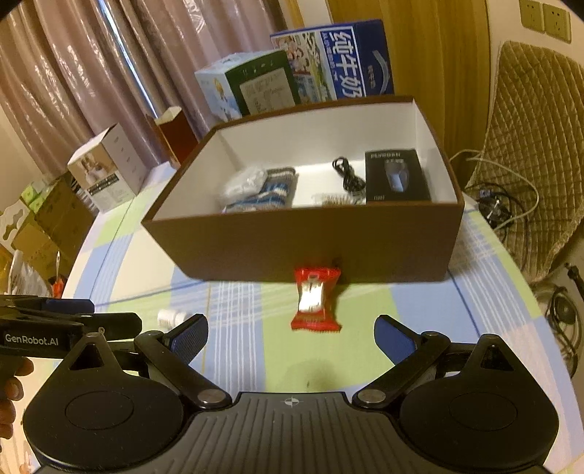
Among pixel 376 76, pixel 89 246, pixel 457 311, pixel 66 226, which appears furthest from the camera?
pixel 66 226

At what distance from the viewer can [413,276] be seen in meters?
0.269

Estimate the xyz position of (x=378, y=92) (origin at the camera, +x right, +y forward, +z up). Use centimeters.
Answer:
(17.0, 45.1, 31.6)

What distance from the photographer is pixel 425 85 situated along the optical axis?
586 millimetres

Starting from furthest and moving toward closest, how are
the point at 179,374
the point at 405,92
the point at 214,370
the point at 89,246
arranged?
the point at 405,92, the point at 89,246, the point at 214,370, the point at 179,374

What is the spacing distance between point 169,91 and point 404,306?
148.4cm

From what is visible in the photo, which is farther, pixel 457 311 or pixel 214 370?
pixel 214 370

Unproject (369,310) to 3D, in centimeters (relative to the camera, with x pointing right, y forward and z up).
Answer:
(8.3, 27.5, -6.2)

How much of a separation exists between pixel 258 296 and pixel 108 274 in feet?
1.116

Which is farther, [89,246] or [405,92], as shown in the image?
[405,92]

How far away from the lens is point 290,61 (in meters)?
0.535

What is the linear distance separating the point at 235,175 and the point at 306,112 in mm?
161

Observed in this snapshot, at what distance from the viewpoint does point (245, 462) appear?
0.037m

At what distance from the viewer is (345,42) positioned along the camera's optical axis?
1.259 ft

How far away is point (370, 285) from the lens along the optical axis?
0.966 feet

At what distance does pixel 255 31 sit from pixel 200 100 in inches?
18.94

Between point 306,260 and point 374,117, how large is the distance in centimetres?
25.6

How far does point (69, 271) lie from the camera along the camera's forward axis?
0.953 m

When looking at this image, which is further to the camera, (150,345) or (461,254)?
(461,254)

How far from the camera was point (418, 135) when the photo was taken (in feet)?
1.175

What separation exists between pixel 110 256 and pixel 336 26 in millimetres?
635

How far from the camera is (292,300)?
311mm

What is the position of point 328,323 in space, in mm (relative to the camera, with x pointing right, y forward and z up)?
(37, 267, -72)
